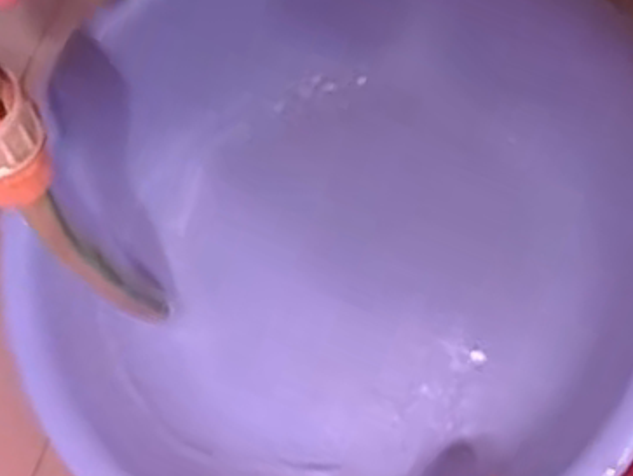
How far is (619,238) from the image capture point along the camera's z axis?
593 millimetres

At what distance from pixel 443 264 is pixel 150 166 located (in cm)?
17.6

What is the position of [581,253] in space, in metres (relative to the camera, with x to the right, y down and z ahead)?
(0.145, 0.009, 0.645)

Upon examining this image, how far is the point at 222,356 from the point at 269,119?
5.52 inches

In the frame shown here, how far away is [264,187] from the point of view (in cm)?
68.5

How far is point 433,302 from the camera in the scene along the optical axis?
0.670m

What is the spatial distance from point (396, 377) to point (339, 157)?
0.131m

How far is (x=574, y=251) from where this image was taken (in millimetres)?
647

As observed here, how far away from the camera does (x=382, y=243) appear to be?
0.679 metres

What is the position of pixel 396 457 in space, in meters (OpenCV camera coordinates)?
(0.044, 0.122, 0.646)

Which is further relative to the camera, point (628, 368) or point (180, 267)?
point (180, 267)

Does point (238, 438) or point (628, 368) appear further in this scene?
point (238, 438)

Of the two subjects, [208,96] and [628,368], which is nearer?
[628,368]

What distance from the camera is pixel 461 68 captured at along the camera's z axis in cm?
65.8

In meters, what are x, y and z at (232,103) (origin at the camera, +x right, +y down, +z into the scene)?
(-0.048, -0.077, 0.668)

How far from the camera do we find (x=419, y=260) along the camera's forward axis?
26.58 inches

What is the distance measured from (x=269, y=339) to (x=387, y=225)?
0.095m

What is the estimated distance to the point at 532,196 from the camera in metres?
0.654

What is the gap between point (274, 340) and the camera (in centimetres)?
67.6

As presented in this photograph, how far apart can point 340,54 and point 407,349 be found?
0.565ft

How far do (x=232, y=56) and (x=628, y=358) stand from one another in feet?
0.876
